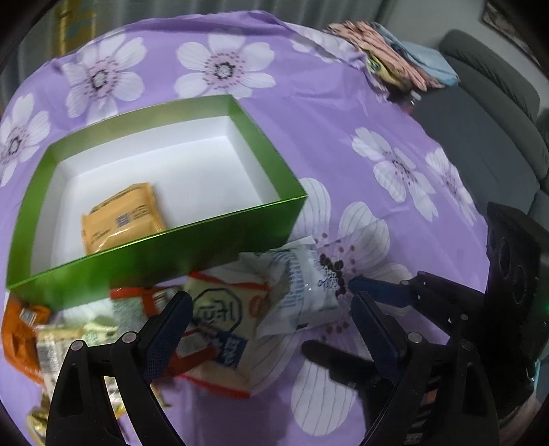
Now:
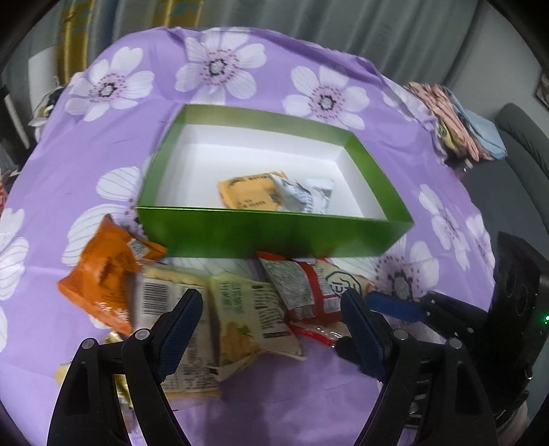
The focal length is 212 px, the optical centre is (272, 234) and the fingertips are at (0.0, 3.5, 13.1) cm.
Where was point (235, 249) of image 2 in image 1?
[102, 289]
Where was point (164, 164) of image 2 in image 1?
[34, 219]
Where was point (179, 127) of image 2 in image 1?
[48, 170]
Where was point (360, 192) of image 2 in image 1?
[251, 166]
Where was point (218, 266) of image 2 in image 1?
[93, 310]
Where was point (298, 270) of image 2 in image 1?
[138, 310]
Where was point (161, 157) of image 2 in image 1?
[23, 217]
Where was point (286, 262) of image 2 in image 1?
[131, 300]
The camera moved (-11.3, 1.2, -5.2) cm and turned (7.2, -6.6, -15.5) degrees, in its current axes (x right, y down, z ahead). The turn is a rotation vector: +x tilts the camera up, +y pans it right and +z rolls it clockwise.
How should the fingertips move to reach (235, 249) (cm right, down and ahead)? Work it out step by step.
Match in image 1: (102, 289)
Lens distortion: too large to triangulate
Estimated depth ≈ 18.8 cm
Right of the camera = (x − centre x) × depth ÷ focal length = (235 − 272) × 18.8 ÷ 212 = -3.3 cm
Down from the camera = (y − centre y) × depth ÷ focal length = (249 − 234) × 18.8 ÷ 212 = 1.3 cm
From the fingertips = (right, down, depth) − fingertips = (-3.3, 1.3, 18.8) − (0.0, 3.5, 13.1) = (-3.3, -2.2, 5.7) cm
Between the fingers? no
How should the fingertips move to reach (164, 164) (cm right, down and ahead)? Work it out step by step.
Match in image 1: (34, 219)
Lens distortion: too large to triangulate
Estimated depth ≈ 18.8 cm
Right of the camera ≈ -11.1 cm
Down from the camera ≈ -7.1 cm
From the fingertips = (right, down, depth) − fingertips = (-11.1, -7.1, 18.8) − (0.0, 3.5, 13.1) = (-11.1, -10.6, 5.7) cm
Between the fingers? no
